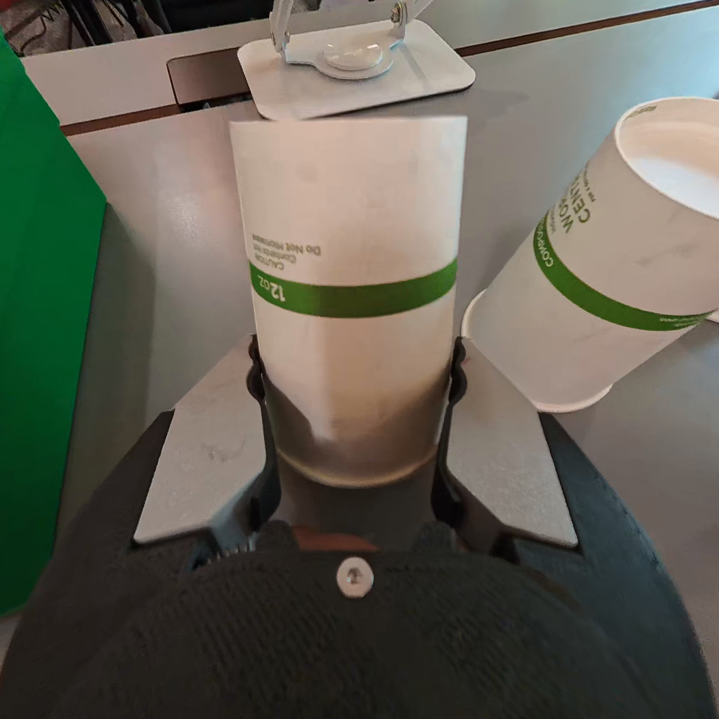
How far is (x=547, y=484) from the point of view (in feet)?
0.226

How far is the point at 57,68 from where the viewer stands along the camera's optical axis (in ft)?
1.104

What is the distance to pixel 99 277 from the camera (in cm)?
21.1

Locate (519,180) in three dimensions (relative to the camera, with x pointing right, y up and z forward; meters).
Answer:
(0.131, 0.147, 0.255)

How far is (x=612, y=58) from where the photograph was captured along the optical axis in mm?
343

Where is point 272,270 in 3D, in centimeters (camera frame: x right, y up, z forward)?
(-2.3, 2.4, 8.3)

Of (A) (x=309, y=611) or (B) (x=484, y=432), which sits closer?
(A) (x=309, y=611)

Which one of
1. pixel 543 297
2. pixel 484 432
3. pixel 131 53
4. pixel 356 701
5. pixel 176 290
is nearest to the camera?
pixel 356 701

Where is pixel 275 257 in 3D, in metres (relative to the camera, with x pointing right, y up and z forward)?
(-0.022, 0.027, 0.081)

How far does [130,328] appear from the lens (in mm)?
193

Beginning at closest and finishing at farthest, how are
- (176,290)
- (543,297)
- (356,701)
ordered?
1. (356,701)
2. (543,297)
3. (176,290)

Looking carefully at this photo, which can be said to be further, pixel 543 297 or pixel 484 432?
pixel 543 297

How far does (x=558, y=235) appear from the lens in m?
0.114

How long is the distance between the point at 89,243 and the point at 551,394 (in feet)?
0.974

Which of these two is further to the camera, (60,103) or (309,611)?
(60,103)

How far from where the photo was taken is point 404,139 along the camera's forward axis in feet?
0.214

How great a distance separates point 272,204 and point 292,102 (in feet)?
1.020

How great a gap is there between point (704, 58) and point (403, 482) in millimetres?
564

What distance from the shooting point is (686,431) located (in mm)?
164

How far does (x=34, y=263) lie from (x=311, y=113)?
25.6 cm

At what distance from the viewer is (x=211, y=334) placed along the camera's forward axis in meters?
0.191

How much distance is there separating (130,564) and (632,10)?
0.707 m

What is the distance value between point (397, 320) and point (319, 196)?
1.44 inches
